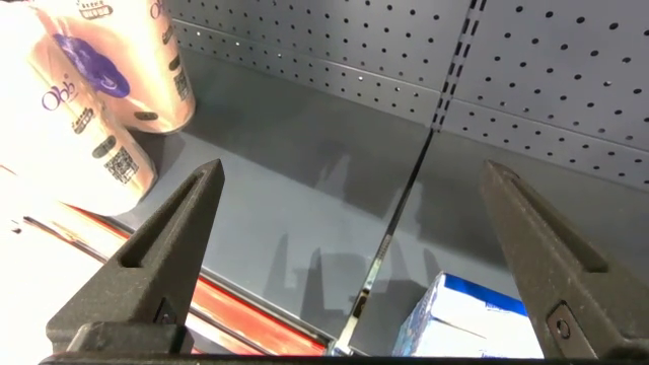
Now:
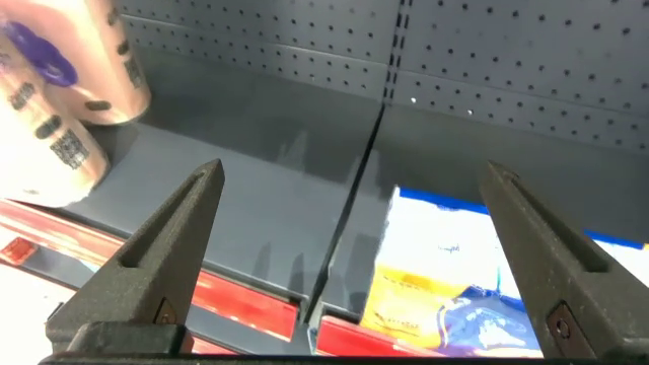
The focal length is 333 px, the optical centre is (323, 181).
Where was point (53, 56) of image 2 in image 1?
[110, 70]
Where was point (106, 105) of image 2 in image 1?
[154, 116]
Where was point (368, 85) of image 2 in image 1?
[417, 110]
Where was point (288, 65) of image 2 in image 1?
[336, 82]
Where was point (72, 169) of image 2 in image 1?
[122, 183]
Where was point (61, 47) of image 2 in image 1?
[119, 62]
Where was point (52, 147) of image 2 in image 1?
[106, 165]
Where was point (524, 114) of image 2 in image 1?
[590, 156]
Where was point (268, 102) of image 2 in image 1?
[312, 120]
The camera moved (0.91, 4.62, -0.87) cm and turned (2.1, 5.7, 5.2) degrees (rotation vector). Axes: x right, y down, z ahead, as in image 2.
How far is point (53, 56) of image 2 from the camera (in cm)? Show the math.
In image 1: (110, 70)
Lens distortion: small
With the camera's turn undone = (110, 70) rotated by (-2.1, -5.7, -5.2) degrees = (53, 98)
Disparity in y = 98 - 56 = 42 px
Pixels from centre = 98 - 181 = -83 px
Depth = (focal length * move down - pixels from centre * move ahead) / disparity = (333 * 4.62 - (-83) * (-0.87)) / 42 = (1538.46 - 72.21) / 42 = 1466.25 / 42 = 34.9 cm
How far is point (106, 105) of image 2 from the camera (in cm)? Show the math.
In image 1: (154, 116)
Lens distortion: small
With the camera's turn undone = (154, 116) rotated by (-2.1, -5.7, -5.2) degrees = (106, 143)
Disparity in y = 143 - 105 = 38 px
Pixels from centre = 143 - 181 = -38 px
Depth = (focal length * move down - pixels from centre * move ahead) / disparity = (333 * 4.62 - (-38) * (-0.87)) / 38 = (1538.46 - 33.06) / 38 = 1505.4 / 38 = 39.6 cm
